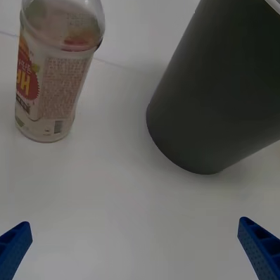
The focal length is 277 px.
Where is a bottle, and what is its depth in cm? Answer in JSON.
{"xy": [55, 40], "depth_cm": 21.0}
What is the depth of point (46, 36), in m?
0.208
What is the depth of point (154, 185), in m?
0.360
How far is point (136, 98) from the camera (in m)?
0.423
